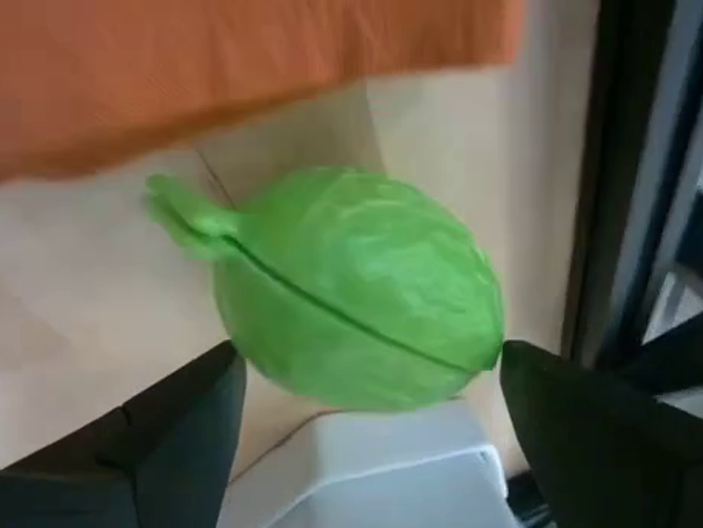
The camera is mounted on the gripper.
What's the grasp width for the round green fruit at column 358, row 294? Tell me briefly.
5.8 centimetres wide.
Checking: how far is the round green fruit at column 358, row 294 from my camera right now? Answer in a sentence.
The round green fruit at column 358, row 294 sits about 8.8 centimetres away.
